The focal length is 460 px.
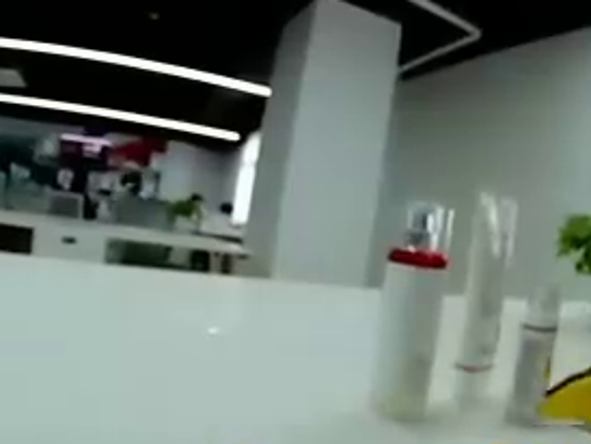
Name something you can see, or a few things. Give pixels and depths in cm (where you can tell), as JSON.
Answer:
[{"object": "red label", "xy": [535, 348], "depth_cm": 31.3}, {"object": "white tube", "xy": [484, 304], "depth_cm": 36.6}, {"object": "red band", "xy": [417, 257]}]

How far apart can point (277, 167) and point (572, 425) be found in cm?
290.0

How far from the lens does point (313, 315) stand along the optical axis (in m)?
0.74

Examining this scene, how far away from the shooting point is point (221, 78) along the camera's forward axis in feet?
15.64

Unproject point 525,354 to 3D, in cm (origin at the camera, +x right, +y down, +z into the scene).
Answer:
(18.0, 10.5, 31.9)

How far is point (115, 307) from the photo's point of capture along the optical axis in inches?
23.12

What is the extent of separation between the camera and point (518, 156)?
2.85 meters

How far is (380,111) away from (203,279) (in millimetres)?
2496

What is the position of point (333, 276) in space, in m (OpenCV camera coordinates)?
(0.256, 0.375, 3.100)

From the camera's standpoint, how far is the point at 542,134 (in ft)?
8.80

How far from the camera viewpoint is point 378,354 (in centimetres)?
33.8

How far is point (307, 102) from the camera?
3.02 meters

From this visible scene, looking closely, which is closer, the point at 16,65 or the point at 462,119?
the point at 462,119

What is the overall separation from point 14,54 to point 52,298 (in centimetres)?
509.7

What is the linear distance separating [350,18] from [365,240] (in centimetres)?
163.4

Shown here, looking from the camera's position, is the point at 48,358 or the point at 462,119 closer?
the point at 48,358

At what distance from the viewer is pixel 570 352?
611 mm

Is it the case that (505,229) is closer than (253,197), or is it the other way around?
(505,229)
